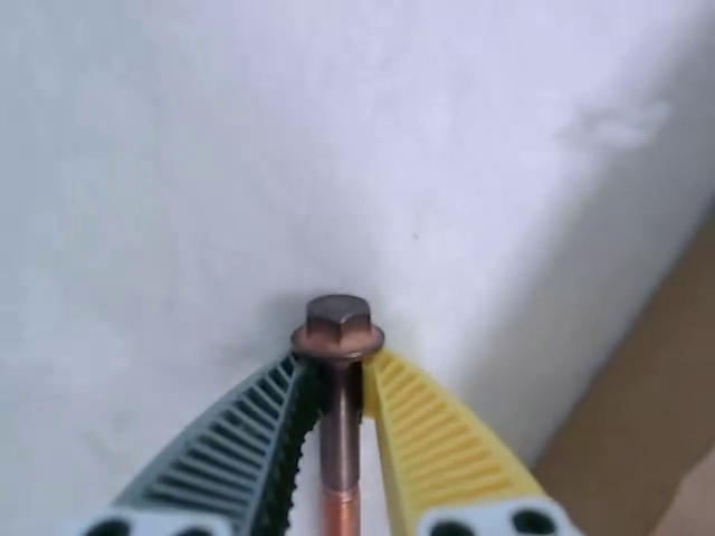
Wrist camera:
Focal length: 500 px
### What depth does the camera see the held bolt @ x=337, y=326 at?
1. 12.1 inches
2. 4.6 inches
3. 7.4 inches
2

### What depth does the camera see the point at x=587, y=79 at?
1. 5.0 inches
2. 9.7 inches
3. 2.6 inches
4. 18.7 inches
1

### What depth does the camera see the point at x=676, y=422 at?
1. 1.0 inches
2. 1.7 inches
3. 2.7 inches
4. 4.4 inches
4

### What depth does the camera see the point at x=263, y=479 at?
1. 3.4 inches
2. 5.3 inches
1

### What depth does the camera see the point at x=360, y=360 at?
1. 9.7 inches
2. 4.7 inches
2

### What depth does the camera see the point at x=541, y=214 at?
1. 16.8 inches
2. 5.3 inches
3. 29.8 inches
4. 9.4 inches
2

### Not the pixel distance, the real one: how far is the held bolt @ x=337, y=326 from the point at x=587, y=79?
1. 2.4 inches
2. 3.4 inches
2

